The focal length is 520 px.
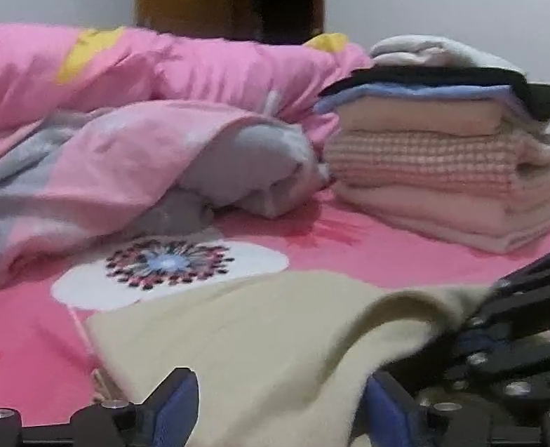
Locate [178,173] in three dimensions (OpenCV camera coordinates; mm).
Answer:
(-108, -57, 582)

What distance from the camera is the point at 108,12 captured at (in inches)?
97.62

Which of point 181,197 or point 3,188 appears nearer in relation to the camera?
point 3,188

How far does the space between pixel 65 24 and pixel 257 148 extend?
2.237 metres

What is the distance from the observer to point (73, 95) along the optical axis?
1.889ft

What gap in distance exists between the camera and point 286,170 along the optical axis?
0.637 meters

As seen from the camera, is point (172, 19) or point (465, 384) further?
point (172, 19)

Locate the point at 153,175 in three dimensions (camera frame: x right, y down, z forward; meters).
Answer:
(-0.135, -0.054, 0.572)

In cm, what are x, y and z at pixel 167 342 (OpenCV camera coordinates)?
(-6.2, 6.7, 28.9)

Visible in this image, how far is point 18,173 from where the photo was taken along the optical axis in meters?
0.514

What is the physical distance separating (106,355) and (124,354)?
0.034 feet

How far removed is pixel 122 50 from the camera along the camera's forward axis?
0.645m

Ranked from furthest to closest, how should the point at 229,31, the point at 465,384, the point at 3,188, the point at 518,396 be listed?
the point at 229,31, the point at 3,188, the point at 465,384, the point at 518,396

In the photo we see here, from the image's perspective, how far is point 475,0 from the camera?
64.01 inches

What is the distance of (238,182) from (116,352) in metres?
0.385

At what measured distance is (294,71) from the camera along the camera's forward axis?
2.791ft

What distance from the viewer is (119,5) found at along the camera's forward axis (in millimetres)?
2501

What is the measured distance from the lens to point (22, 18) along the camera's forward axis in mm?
2240

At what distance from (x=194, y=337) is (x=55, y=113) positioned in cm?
39.0

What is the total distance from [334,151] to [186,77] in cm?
23.9

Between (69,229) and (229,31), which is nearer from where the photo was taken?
(69,229)

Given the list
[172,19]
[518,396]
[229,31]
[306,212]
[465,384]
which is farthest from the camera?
[229,31]

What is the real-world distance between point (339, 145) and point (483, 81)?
25.1 cm
